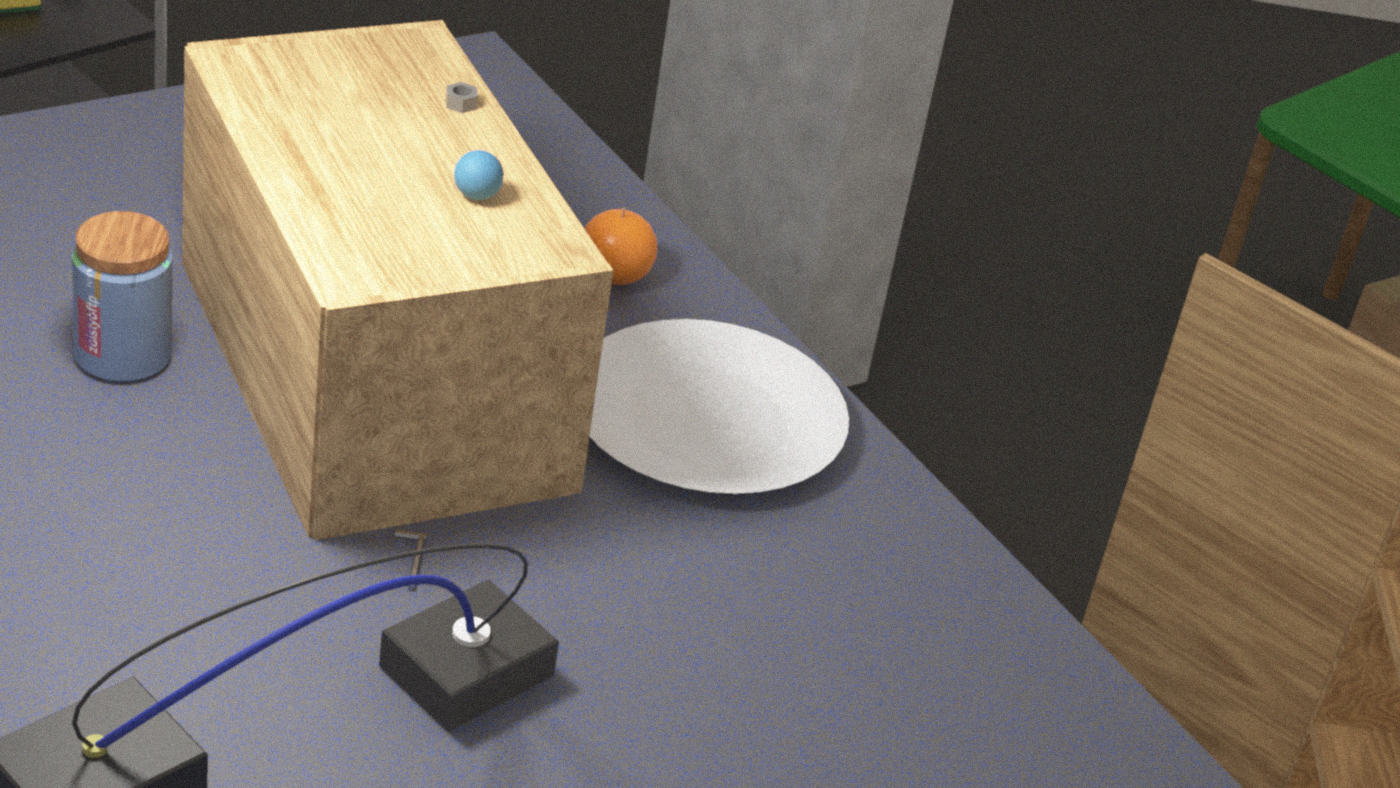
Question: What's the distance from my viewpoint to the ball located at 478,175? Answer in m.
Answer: 1.90

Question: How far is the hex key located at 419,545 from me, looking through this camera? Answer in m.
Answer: 1.92

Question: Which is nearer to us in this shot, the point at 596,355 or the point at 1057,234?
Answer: point at 596,355

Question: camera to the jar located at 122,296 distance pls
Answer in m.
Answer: 1.98

